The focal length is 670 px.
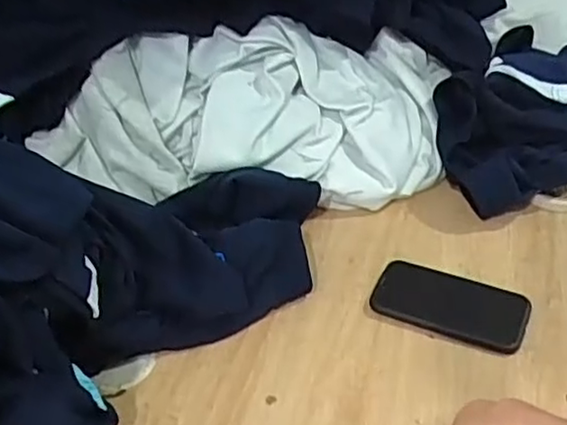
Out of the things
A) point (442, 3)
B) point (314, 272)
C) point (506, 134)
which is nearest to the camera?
point (314, 272)

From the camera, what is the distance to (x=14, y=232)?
1.780 ft

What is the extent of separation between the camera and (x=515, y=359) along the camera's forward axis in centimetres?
63.3

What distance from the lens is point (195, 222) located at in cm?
80.4

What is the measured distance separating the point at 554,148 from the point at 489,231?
134 millimetres

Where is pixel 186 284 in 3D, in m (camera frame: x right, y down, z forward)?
(-0.096, 0.071, 0.663)

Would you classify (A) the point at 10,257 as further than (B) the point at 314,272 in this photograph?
No

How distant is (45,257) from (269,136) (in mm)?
338

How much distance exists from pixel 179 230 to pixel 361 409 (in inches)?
10.12

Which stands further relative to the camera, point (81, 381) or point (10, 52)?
point (10, 52)

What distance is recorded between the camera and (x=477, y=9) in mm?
979

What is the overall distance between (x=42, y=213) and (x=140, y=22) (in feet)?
1.174

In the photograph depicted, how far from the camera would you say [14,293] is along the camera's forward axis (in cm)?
51.2

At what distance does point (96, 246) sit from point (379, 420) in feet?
0.990

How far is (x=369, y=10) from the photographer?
36.05 inches

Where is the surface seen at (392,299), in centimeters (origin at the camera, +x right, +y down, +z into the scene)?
(11.4, 9.1, 69.5)

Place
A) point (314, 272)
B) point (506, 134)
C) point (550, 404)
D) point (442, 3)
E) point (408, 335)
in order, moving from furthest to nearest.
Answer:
point (442, 3) > point (506, 134) > point (314, 272) > point (408, 335) > point (550, 404)

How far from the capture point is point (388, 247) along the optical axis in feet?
2.522

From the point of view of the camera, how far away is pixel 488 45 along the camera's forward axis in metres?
0.989

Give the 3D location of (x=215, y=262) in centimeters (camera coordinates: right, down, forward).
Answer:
(-6.8, 5.0, 67.5)

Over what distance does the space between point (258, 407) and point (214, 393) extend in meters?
0.049

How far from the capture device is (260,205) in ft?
2.570

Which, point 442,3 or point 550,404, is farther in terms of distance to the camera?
point 442,3
